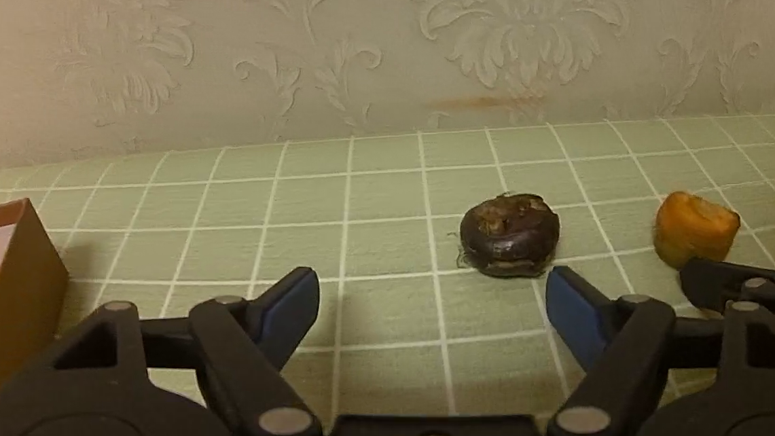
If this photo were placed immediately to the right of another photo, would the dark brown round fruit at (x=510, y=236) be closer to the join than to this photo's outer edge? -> No.
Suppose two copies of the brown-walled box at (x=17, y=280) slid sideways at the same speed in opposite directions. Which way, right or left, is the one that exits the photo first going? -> Left.
